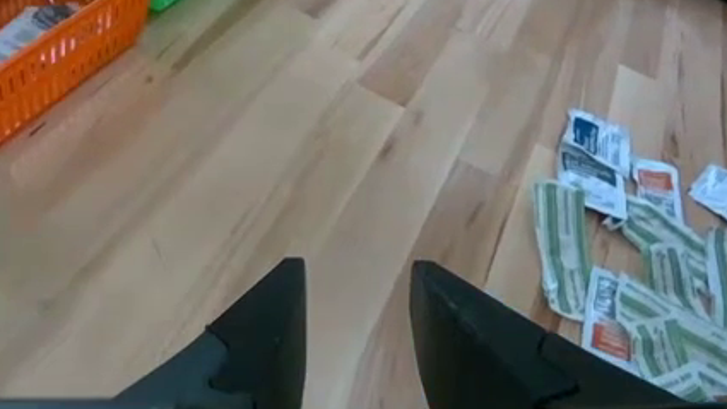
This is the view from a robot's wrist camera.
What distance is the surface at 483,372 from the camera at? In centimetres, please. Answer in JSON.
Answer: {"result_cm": 7.5}
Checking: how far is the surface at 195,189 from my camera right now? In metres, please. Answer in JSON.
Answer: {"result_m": 0.293}
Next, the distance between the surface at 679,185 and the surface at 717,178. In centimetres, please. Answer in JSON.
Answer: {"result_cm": 3.1}
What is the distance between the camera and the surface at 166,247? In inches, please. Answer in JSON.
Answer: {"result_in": 10.6}
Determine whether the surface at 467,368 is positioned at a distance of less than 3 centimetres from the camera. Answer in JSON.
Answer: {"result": false}
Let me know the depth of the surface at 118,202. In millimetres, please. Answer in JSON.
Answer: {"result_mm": 276}
